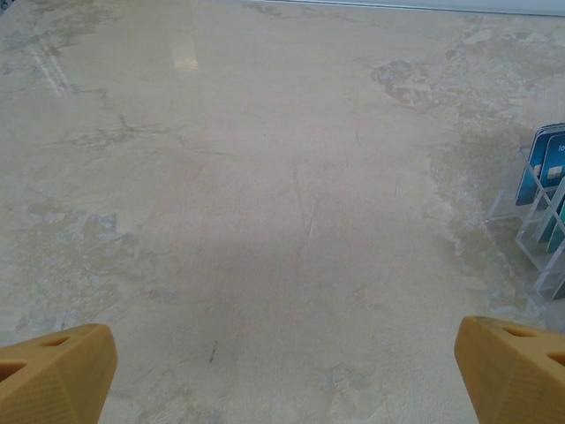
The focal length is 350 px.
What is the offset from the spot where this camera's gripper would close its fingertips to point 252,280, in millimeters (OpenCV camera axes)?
(-19, 16, 152)

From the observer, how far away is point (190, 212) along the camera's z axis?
0.275 metres

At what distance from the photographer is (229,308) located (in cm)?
23.4

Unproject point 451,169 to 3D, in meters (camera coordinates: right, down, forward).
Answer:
(0.156, -0.037, 0.309)

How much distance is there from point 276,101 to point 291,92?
21mm

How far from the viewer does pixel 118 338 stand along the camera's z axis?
0.726 feet

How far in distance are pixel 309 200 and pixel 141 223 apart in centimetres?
13.5

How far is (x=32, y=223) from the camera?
0.265m

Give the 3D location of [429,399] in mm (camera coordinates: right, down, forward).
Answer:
(92, 116, 208)

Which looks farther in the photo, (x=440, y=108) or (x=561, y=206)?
(x=440, y=108)

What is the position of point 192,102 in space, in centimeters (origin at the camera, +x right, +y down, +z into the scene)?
(-8.7, -10.9, 34.7)

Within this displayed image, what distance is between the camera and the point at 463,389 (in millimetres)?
212

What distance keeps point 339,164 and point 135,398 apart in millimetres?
232

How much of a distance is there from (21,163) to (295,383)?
0.950ft

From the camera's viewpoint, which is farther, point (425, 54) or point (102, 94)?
point (425, 54)

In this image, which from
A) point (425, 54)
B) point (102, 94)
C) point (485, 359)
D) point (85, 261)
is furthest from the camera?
point (425, 54)

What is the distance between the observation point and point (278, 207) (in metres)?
0.281

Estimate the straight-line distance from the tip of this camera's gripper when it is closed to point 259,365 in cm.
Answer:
13.8

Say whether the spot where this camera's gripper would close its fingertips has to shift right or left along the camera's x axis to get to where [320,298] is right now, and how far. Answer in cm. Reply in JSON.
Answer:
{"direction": "right", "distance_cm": 2.9}

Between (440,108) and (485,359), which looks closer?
(485,359)

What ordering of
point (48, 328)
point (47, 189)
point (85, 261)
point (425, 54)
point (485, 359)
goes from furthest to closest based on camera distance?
point (425, 54) → point (47, 189) → point (85, 261) → point (48, 328) → point (485, 359)

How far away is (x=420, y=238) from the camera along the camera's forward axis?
0.269 meters

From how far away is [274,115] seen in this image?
0.340m

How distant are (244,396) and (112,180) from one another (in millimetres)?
201

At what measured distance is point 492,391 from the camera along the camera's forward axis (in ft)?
0.262

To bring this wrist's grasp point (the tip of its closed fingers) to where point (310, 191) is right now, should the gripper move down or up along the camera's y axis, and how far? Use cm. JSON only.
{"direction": "up", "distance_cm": 5.0}

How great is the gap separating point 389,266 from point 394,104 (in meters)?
0.184
